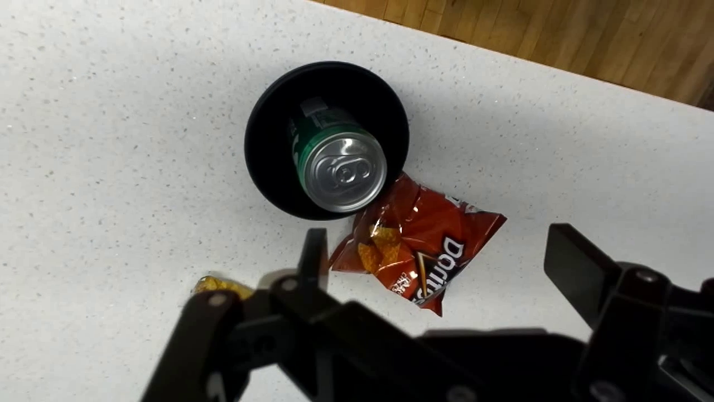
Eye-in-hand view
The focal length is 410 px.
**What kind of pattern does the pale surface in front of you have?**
It is covered in small grey speckles.

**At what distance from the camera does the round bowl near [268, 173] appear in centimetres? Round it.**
31

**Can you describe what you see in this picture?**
A black bowl holding a green and silver can sits on a speckled white counter beside a red Doritos bag, with a yellow item partly hidden by the dark gripper at the bottom.

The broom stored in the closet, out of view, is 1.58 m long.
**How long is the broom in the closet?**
The broom is 1.58 m long.

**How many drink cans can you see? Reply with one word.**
One

